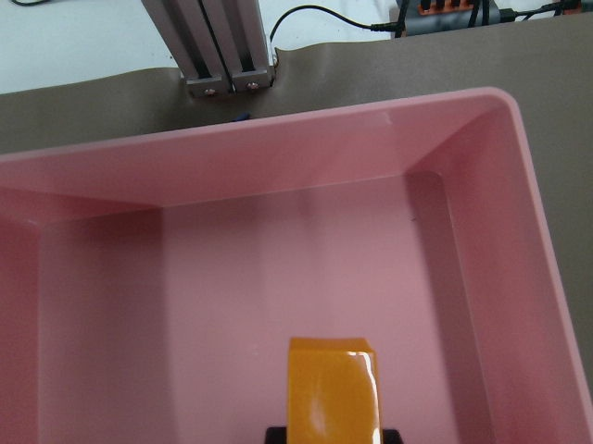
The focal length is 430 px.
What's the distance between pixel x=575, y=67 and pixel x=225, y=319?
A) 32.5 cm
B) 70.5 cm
A)
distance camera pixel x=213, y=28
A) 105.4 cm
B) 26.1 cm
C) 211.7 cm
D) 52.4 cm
B)
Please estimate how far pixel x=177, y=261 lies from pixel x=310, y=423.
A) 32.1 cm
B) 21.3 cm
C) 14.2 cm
B)
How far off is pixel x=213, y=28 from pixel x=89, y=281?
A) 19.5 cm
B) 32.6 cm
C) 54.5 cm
A)
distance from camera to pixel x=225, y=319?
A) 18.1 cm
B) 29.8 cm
B)
